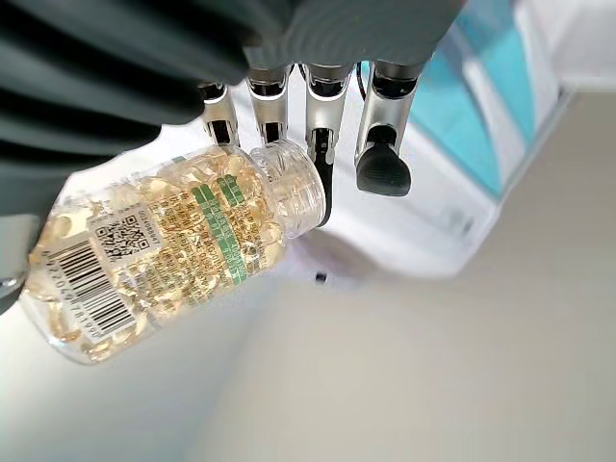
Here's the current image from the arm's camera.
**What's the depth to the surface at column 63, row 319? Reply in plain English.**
Relative to the camera, the surface at column 63, row 319 sits at a depth of 8.3 cm.

